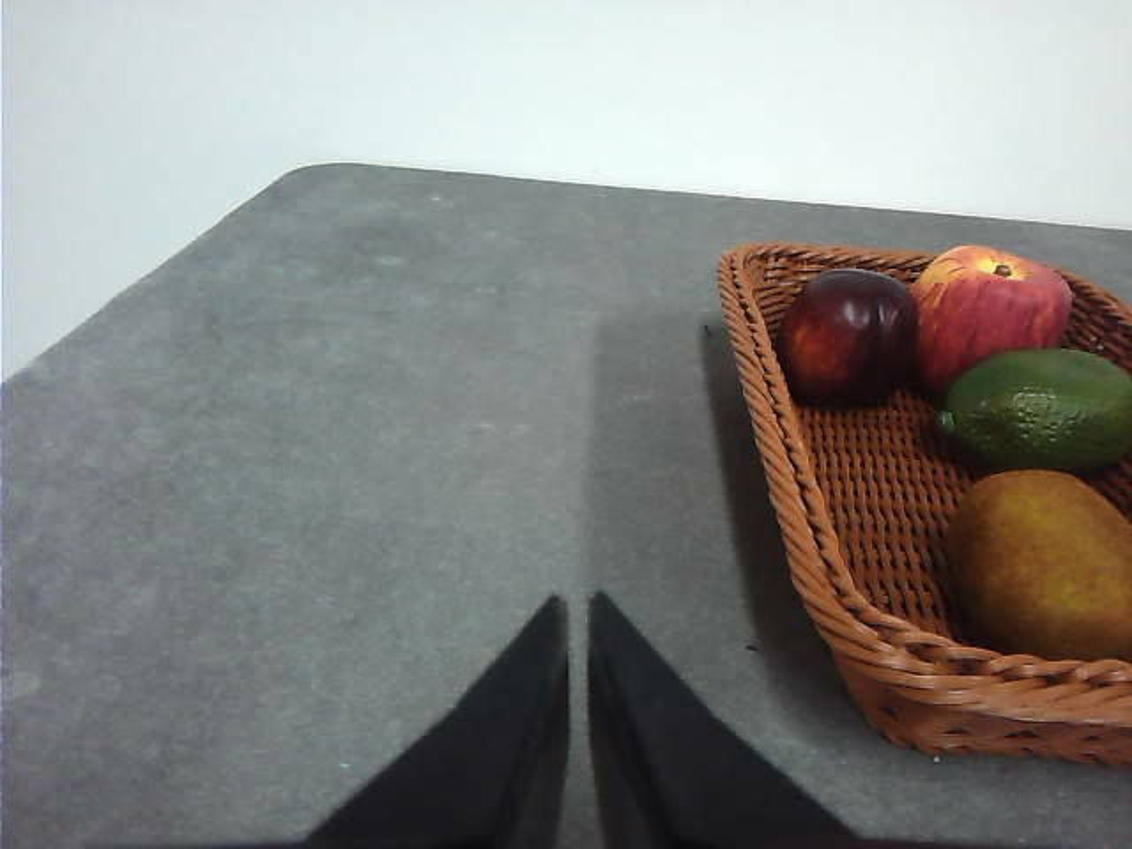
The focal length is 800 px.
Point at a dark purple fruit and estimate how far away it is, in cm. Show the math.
Position in the image: (849, 335)
Edges: (847, 269), (847, 404)
Span in the image = 404 - 269 = 135 px
True span: about 6.2 cm
Distance = focal length * true span / span in the image = 800 * 6.2 / 135 = 36.7 cm
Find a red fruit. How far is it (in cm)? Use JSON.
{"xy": [991, 313], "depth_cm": 35.2}
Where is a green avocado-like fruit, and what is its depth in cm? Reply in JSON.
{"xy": [1042, 407], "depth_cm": 31.5}
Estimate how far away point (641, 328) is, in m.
0.467
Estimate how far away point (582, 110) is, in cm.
66.7
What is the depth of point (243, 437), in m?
0.344
